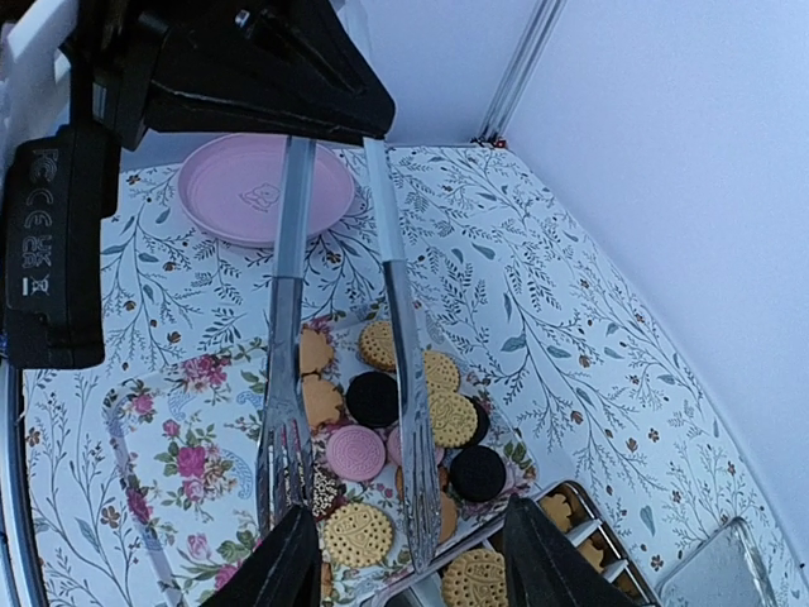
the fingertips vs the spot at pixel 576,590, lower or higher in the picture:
higher
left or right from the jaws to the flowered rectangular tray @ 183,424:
left
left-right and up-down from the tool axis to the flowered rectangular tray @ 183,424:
left by 16.6 centimetres, down by 11.7 centimetres
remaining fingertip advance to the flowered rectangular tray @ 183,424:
15.6 centimetres
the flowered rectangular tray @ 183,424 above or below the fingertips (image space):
above
